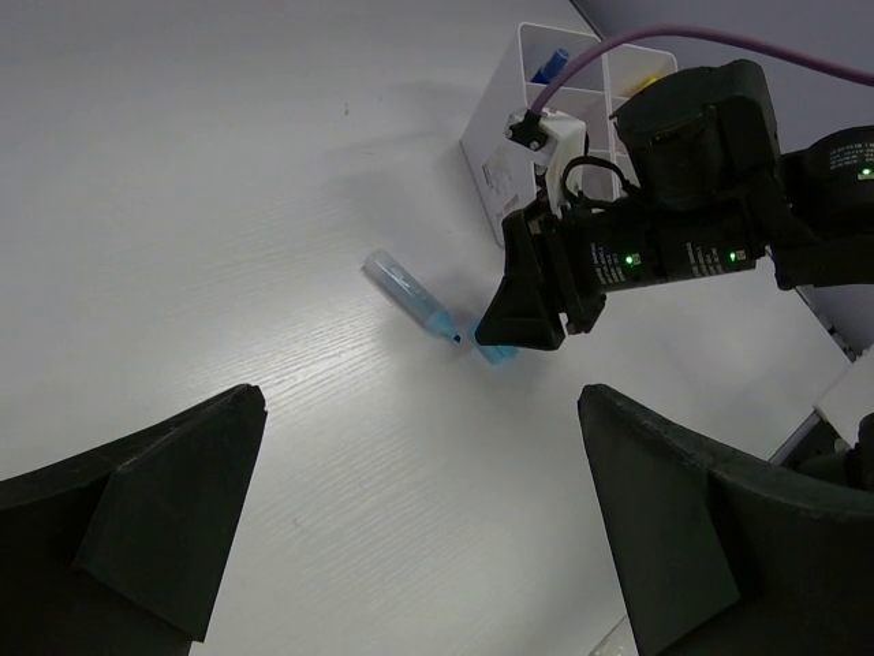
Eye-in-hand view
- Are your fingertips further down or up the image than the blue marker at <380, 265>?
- down
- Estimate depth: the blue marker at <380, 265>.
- 43.8 cm
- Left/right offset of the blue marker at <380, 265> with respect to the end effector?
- left 4.3 cm
